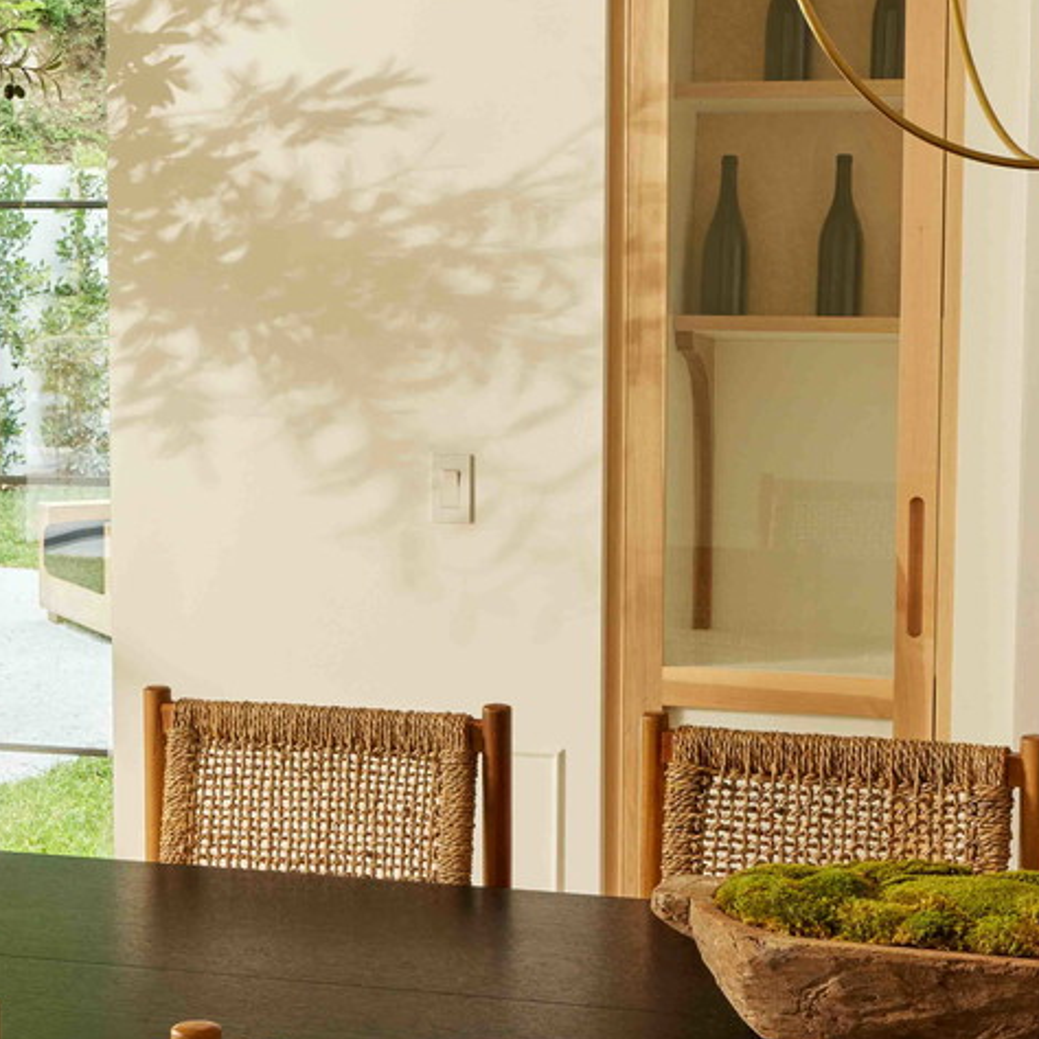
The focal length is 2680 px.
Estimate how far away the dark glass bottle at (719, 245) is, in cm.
467.6
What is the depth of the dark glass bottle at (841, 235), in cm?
462.5
